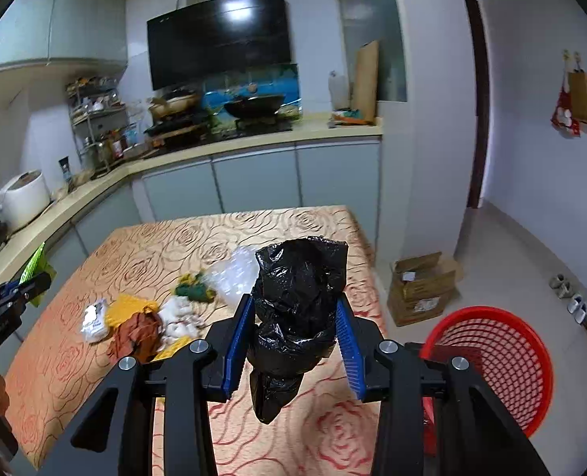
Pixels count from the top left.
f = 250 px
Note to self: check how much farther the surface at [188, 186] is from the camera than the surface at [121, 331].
approx. 818 mm
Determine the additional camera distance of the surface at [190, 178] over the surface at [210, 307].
approx. 693 mm
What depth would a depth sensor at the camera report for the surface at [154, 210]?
approx. 1078 mm
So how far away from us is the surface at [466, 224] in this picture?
approx. 1657 mm
